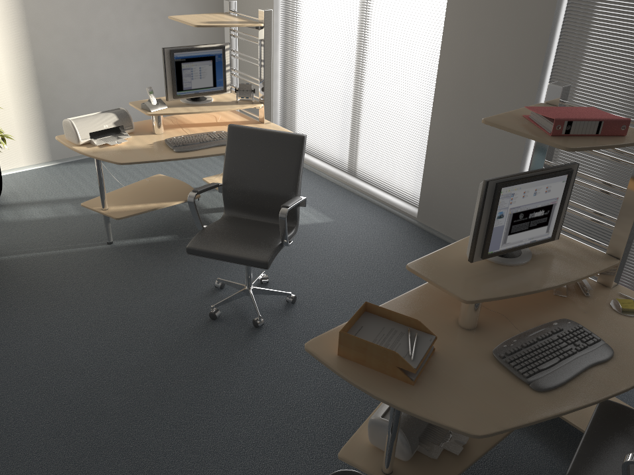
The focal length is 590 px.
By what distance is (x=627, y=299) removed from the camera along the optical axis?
2601 mm

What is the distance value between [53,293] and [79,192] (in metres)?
1.52

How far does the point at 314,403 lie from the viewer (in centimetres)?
301

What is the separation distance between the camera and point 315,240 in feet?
14.7

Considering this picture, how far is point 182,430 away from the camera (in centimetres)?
282

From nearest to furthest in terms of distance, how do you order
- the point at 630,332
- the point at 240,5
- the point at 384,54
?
the point at 630,332
the point at 384,54
the point at 240,5

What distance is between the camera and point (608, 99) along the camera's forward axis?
11.1ft

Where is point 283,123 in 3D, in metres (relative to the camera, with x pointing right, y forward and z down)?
(-0.33, 5.93, -1.16)

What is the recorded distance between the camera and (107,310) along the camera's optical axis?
3.61 metres

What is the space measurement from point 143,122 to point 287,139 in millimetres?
1551

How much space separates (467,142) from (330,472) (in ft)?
8.24

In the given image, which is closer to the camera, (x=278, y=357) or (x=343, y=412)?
(x=343, y=412)

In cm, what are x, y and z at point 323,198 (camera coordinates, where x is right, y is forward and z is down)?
(6, 513, -34)

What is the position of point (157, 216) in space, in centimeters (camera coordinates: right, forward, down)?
(-127, 471, -17)

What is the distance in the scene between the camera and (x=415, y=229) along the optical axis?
15.4ft

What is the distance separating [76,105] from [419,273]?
423 centimetres

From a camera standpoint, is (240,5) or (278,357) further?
(240,5)

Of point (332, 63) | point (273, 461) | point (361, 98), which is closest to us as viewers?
point (273, 461)

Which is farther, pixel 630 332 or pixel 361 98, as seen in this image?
pixel 361 98

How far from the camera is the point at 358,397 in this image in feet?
10.0

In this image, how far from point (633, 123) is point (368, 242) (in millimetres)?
2297

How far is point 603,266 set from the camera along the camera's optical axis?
8.47ft

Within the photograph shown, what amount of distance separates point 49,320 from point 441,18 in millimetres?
3241
